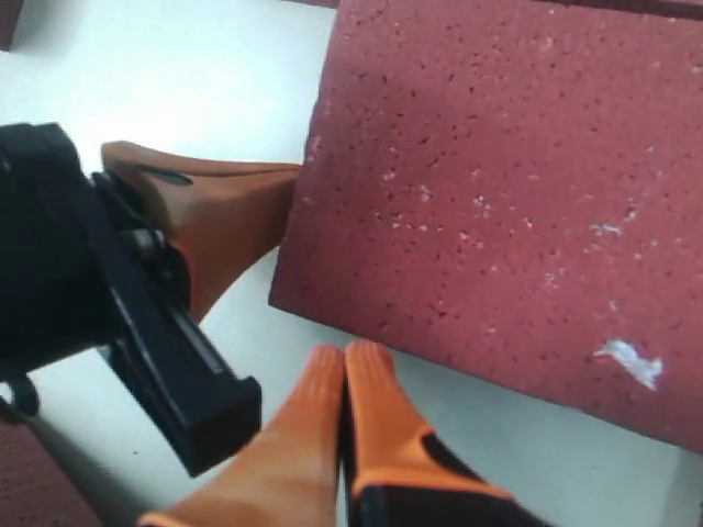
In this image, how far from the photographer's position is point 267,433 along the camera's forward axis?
0.263 ft

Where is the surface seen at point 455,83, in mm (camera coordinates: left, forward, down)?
(-32, 166, -48)

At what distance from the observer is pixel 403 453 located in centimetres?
7.6

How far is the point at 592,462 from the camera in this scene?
0.668 feet

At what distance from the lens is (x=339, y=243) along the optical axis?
0.586 feet

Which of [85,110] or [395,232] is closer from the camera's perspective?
[395,232]

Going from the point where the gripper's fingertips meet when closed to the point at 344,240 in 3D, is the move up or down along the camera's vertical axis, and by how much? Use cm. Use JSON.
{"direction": "up", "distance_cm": 3.2}

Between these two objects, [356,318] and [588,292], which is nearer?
[588,292]

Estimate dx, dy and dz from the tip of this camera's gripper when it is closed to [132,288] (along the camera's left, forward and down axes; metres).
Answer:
(0.051, 0.009, -0.021)

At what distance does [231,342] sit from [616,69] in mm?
190

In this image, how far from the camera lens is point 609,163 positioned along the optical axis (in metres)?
0.154

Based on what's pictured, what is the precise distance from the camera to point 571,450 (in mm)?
206

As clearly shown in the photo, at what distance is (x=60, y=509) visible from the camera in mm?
239

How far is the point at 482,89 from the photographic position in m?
0.164

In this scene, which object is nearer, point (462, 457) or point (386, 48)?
point (386, 48)

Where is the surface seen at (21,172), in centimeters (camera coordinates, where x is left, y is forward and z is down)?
(8.0, 13.3, -1.6)

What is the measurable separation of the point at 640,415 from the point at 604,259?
44 millimetres

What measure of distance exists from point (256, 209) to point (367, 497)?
12.7 centimetres

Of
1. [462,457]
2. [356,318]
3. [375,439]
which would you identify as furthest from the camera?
[462,457]

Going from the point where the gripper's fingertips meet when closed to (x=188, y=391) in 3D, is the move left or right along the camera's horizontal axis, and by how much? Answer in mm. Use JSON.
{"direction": "left", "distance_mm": 35}

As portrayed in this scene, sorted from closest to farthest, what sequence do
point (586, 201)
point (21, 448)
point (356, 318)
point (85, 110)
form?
point (586, 201) → point (356, 318) → point (21, 448) → point (85, 110)

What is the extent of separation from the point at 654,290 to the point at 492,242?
0.045 meters

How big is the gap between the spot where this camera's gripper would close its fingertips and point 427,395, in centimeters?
11.3

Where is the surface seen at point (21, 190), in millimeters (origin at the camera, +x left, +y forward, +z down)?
(79, 132, -12)

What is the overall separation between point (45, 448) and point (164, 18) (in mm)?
231

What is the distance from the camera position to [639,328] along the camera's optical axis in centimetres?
15.2

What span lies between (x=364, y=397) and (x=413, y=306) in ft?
0.270
